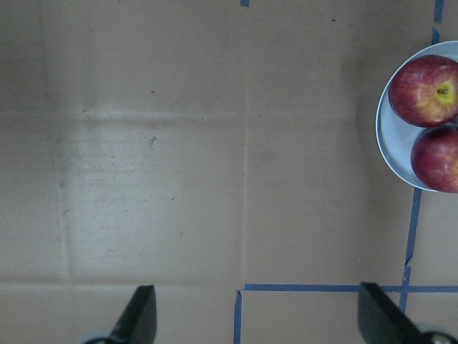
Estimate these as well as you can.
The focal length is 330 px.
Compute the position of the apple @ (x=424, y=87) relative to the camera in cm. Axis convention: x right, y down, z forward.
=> [20.2, -8.7, 35.0]
